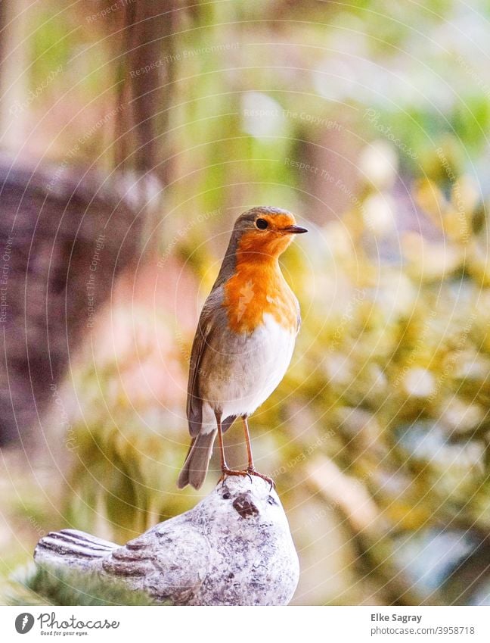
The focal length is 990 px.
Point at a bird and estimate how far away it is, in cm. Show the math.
Location: (240, 340)
Edges: (197, 488), (274, 208)
Apparent size = sqrt((274 - 197)**2 + (488 - 208)**2) = 290 px
Physical size ~ 13.5 cm
Depth = focal length * physical size / apparent size = 990 * 13.5 / 290 = 46.1 cm
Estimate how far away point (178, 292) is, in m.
0.478
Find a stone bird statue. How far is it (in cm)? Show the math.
Location: (197, 552)
Edges: (36, 561), (293, 545)
Apparent size = sqrt((293 - 36)**2 + (561 - 545)**2) = 257 px
Physical size ~ 11.7 cm
Depth = focal length * physical size / apparent size = 990 * 11.7 / 257 = 45.1 cm
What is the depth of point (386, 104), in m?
0.485
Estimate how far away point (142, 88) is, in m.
0.482
